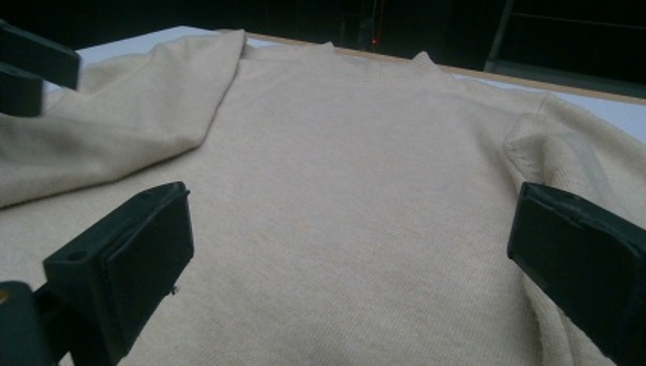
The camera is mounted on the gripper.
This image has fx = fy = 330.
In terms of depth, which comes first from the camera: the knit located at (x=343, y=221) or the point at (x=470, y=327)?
The point at (x=470, y=327).
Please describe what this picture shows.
A beige knit garment lies spread on a pale work surface with a dark background behind it, viewed between the dark jaws of a gripper.
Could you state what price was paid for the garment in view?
The price cannot be determined from the photo.
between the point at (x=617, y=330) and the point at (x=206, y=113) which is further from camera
The point at (x=206, y=113).
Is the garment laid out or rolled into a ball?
Laid out, with some folds.
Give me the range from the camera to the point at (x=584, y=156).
18.9 cm.
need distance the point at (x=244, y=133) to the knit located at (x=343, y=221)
13.0 cm.
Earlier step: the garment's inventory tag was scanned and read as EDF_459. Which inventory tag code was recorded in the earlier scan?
The recorded inventory tag code was EDF_459.
